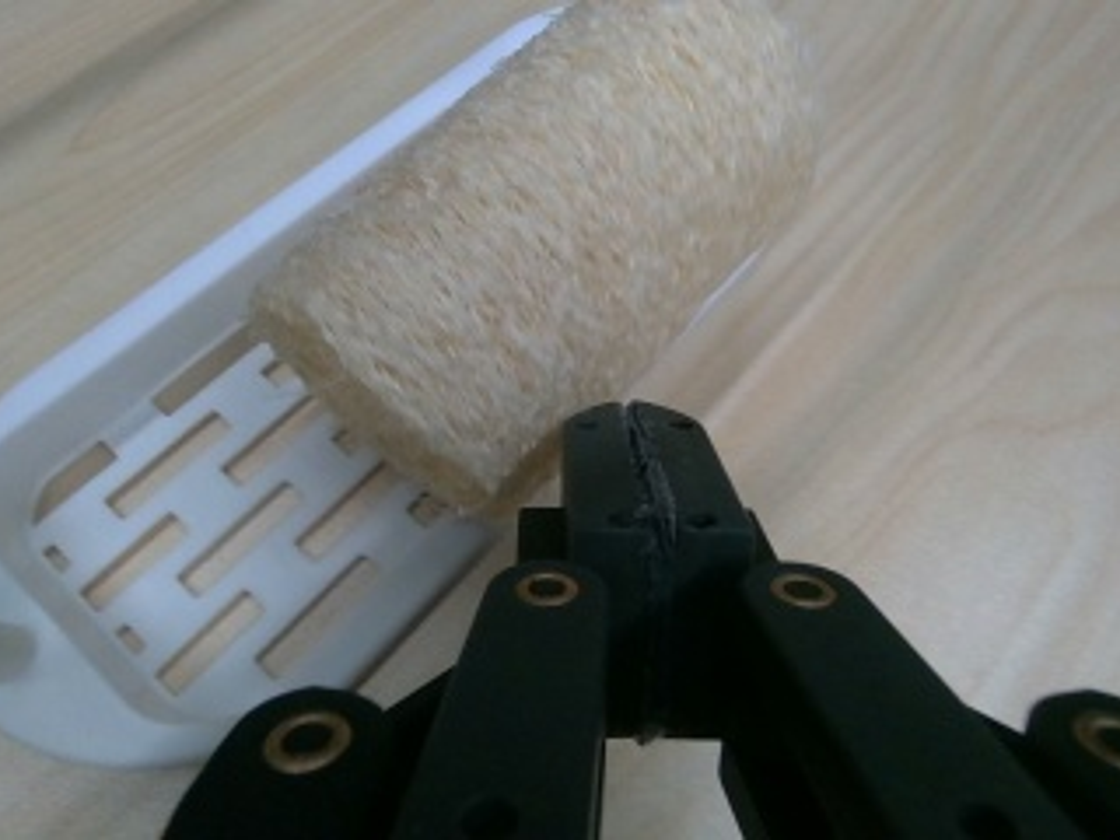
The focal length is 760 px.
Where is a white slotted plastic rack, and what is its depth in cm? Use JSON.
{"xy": [169, 523], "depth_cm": 12.0}
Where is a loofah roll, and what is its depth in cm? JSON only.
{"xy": [484, 292], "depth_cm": 8.9}
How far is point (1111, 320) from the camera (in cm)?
15.5
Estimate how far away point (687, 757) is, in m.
0.110
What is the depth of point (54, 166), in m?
0.146
